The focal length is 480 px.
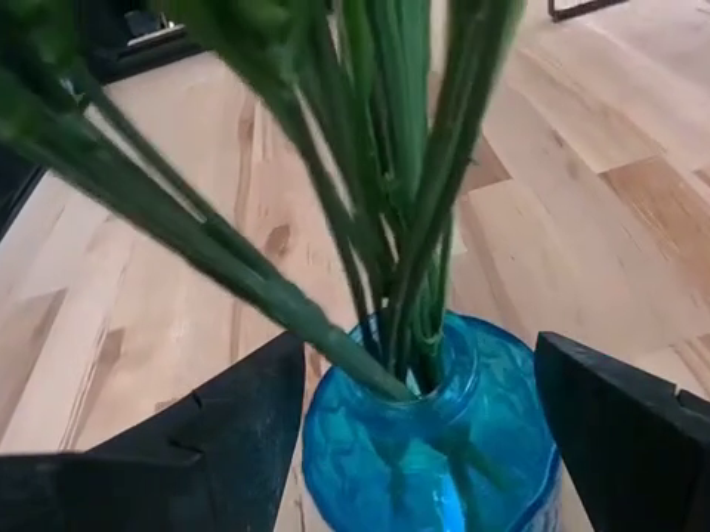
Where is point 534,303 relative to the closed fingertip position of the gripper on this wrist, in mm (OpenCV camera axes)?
(69, 0, 116)

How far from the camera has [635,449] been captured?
0.068 meters

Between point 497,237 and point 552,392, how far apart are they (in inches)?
7.00

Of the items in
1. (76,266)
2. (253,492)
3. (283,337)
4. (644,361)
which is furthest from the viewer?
(76,266)

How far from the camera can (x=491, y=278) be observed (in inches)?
9.55

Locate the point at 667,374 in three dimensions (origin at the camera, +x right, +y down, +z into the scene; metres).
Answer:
(0.125, 0.043, 0.183)

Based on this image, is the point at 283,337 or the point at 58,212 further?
the point at 58,212

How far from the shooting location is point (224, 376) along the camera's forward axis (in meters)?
0.082

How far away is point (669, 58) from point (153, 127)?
1.559ft

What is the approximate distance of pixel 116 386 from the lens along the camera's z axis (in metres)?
0.264

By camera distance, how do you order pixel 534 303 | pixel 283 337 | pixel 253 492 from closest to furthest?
pixel 253 492 < pixel 283 337 < pixel 534 303

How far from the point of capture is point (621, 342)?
0.649 ft

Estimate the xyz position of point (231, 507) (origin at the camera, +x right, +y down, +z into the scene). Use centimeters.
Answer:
(-1.7, 3.3, 6.6)

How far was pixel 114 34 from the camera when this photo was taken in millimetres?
692

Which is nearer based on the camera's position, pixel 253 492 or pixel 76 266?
pixel 253 492

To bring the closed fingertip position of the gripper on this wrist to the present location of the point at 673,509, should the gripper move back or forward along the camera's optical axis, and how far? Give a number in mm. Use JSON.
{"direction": "back", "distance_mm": 48}

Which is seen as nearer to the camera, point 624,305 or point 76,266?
point 624,305

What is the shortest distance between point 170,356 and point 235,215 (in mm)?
120

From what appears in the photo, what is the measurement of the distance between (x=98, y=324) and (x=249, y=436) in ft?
0.903

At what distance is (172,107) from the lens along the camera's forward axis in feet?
1.755

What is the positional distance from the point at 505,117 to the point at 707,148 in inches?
5.12

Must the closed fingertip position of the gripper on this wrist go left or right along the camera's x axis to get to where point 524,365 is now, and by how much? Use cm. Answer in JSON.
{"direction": "right", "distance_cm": 2.9}

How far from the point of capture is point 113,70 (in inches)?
25.82

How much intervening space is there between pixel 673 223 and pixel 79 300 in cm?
36.3

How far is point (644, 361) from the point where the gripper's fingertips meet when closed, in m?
0.132

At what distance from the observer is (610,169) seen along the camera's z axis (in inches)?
10.82

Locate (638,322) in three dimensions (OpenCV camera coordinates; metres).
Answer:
(0.124, 0.025, 0.202)
